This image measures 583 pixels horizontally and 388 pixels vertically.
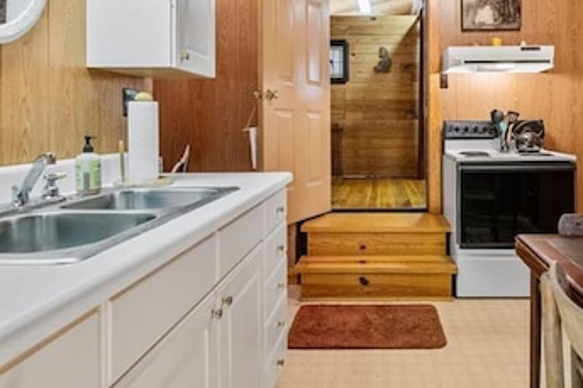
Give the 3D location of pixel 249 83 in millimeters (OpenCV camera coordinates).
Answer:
(-277, -783, 3494)

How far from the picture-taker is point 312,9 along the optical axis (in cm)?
344

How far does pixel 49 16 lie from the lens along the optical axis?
1730 mm

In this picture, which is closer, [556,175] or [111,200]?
[111,200]

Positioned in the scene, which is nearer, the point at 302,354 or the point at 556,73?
the point at 302,354

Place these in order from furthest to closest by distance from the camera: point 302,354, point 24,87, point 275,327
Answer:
point 302,354 > point 275,327 > point 24,87

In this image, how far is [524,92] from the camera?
353 centimetres

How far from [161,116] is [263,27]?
43.8 inches

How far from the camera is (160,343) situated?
107cm

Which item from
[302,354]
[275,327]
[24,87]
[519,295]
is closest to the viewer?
[24,87]

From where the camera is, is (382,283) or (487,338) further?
(382,283)

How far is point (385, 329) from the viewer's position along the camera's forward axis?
280 cm

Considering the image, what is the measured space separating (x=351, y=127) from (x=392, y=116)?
0.57 m

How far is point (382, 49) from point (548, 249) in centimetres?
546

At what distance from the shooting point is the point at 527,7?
3.44m

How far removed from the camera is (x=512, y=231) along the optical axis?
3078mm

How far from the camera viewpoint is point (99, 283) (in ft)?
2.69

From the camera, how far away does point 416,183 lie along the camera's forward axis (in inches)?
238

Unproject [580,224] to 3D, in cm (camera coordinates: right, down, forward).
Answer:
(93, 10, 149)

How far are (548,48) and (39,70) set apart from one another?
2.98 metres

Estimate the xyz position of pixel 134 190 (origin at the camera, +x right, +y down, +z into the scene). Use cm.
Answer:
(-52, -2, 184)

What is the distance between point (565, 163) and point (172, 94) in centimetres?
271

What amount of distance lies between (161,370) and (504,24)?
11.4 ft
